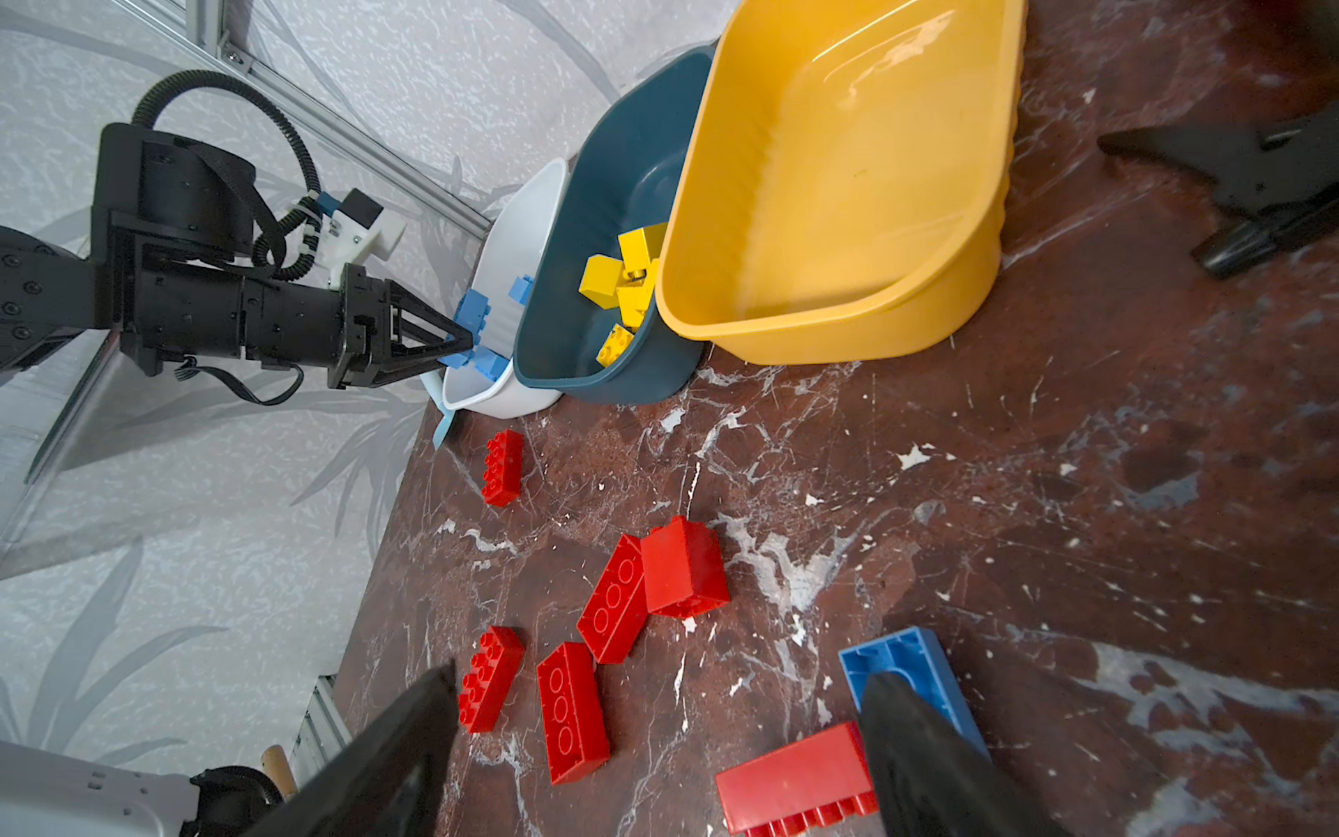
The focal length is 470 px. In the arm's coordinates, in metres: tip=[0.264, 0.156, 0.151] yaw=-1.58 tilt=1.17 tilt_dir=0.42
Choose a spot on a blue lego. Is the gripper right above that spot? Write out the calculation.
Blue lego: at (909, 652)
Where the gripper would land: (904, 700)
Gap right in the image ≈ 0.012 m
Gap up in the image ≈ 0.014 m
Image right, in the arm's axes = (cos(yaw), sin(yaw)) = (cos(-1.58), sin(-1.58)) = (-0.009, -1.000)
Image up, in the arm's axes = (-sin(yaw), cos(yaw)) = (1.000, -0.009)
Move = gap right · image right + gap up · image up = 0.012 · (-0.009, -1.000) + 0.014 · (1.000, -0.009) = (0.014, -0.012) m
Target = tip + move = (0.264, 0.156) + (0.014, -0.012) = (0.278, 0.144) m
Distance to move = √(0.014² + (-0.012)²) = 0.018 m
Lined up (within 0.02 m)? 0.018 < 0.02, so yes
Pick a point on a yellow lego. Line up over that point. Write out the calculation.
Yellow lego: at (602, 277)
Where the gripper would land: (904, 700)
Gap right in the image ≈ -0.155 m
Gap up in the image ≈ 0.297 m
Image right, in the arm's axes = (cos(yaw), sin(yaw)) = (cos(-1.58), sin(-1.58)) = (-0.009, -1.000)
Image up, in the arm's axes = (-sin(yaw), cos(yaw)) = (1.000, -0.009)
Move = gap right · image right + gap up · image up = -0.155 · (-0.009, -1.000) + 0.297 · (1.000, -0.009) = (0.298, 0.152) m
Target = tip + move = (0.264, 0.156) + (0.298, 0.152) = (0.562, 0.308) m
Distance to move = √(0.298² + 0.152²) = 0.335 m
Lined up before the move (within 0.02 m)? 0.335 ≥ 0.02, so no
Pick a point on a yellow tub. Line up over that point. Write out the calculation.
Yellow tub: at (830, 257)
Where the gripper would land: (904, 700)
Gap right in the image ≈ 0.017 m (measured parallel to the ground, though from here the point appears left of the landing spot)
Gap up in the image ≈ 0.208 m
Image right, in the arm's axes = (cos(yaw), sin(yaw)) = (cos(-1.58), sin(-1.58)) = (-0.009, -1.000)
Image up, in the arm's axes = (-sin(yaw), cos(yaw)) = (1.000, -0.009)
Move = gap right · image right + gap up · image up = 0.017 · (-0.009, -1.000) + 0.208 · (1.000, -0.009) = (0.208, -0.019) m
Target = tip + move = (0.264, 0.156) + (0.208, -0.019) = (0.472, 0.137) m
Distance to move = √(0.208² + (-0.019)²) = 0.209 m
Lined up before the move (within 0.02 m)? 0.209 ≥ 0.02, so no
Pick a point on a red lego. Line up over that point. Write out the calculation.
Red lego: at (569, 702)
Where the gripper would land: (904, 700)
Gap right in the image ≈ -0.185 m
Gap up in the image ≈ 0.002 m
Image right, in the arm's axes = (cos(yaw), sin(yaw)) = (cos(-1.58), sin(-1.58)) = (-0.009, -1.000)
Image up, in the arm's axes = (-sin(yaw), cos(yaw)) = (1.000, -0.009)
Move = gap right · image right + gap up · image up = -0.185 · (-0.009, -1.000) + 0.002 · (1.000, -0.009) = (0.004, 0.185) m
Target = tip + move = (0.264, 0.156) + (0.004, 0.185) = (0.268, 0.341) m
Distance to move = √(0.004² + 0.185²) = 0.185 m
Lined up before the move (within 0.02 m)? 0.185 ≥ 0.02, so no
